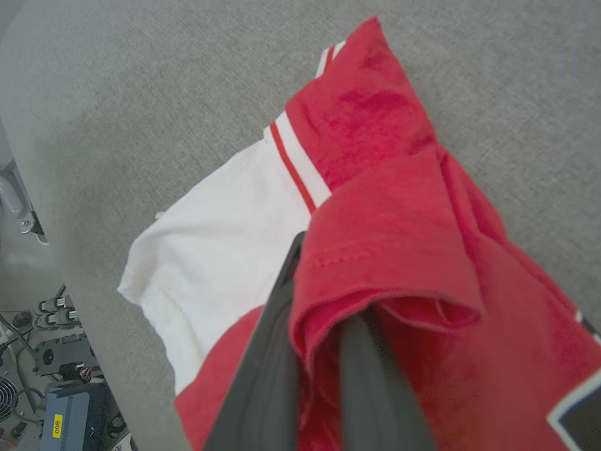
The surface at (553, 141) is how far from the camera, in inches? About 4.9 inches
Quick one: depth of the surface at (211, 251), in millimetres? About 152 millimetres
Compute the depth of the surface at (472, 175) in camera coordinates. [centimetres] About 13.2 centimetres
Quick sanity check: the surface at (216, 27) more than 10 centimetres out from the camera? Yes
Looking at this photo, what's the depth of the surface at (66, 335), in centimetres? About 47.5 centimetres
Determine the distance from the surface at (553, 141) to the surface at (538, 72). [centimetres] About 3.7 centimetres
